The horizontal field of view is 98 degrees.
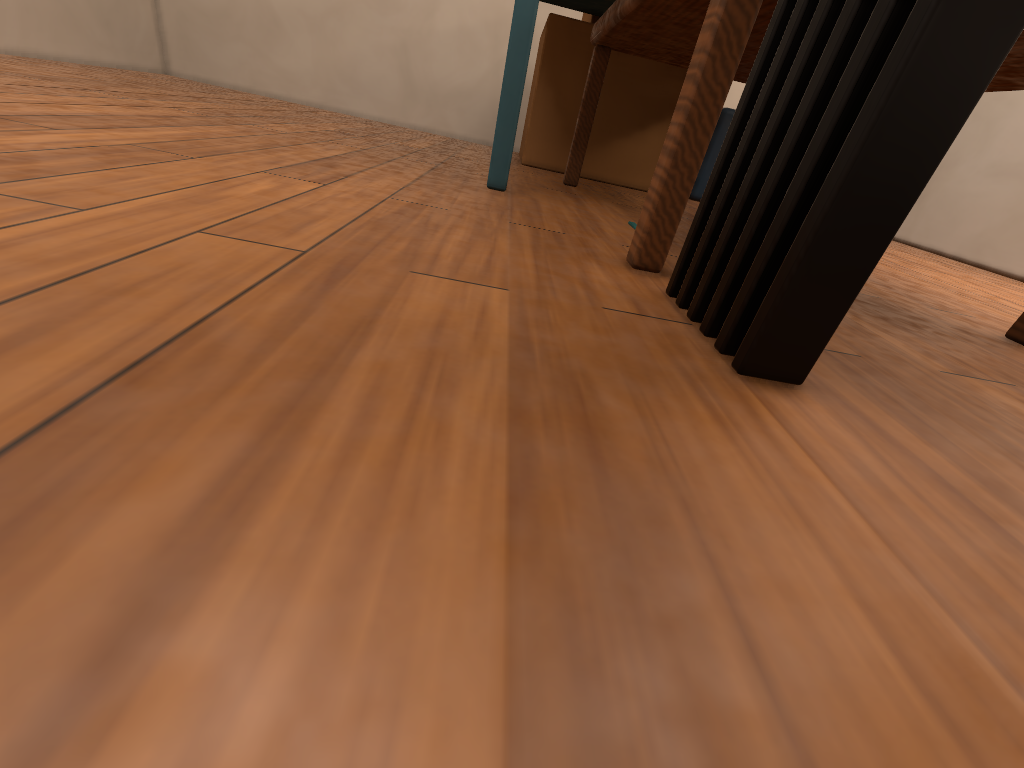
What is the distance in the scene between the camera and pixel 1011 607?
271 mm

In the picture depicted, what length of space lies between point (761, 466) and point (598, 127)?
2.274 metres

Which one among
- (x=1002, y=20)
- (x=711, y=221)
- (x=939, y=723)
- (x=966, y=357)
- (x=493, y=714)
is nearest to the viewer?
(x=493, y=714)

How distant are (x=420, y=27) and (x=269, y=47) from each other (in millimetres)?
960

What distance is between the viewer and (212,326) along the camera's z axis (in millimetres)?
366

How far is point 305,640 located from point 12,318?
0.350 metres

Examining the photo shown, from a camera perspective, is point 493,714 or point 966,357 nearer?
point 493,714

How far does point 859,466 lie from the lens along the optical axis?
1.239ft

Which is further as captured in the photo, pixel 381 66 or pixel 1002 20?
pixel 381 66

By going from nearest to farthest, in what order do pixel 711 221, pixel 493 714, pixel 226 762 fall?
pixel 226 762, pixel 493 714, pixel 711 221

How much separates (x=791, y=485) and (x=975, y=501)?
0.176 meters

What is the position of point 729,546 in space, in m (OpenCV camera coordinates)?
(0.132, 0.098, 0.268)

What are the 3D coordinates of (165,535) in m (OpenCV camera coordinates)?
(-0.160, 0.070, 0.204)

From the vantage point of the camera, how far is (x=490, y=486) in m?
0.272

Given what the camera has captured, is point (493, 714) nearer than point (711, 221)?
Yes

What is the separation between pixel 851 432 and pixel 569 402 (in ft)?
0.943

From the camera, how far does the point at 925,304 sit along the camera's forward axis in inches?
43.63

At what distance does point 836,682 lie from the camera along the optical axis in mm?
207

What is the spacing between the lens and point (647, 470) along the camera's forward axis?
31.6 centimetres

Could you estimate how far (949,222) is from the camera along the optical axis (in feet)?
8.238

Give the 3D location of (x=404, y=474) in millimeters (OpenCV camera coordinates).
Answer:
(-65, 54, 266)

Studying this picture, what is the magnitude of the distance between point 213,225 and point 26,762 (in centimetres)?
59.9

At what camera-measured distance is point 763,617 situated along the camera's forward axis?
0.754 ft
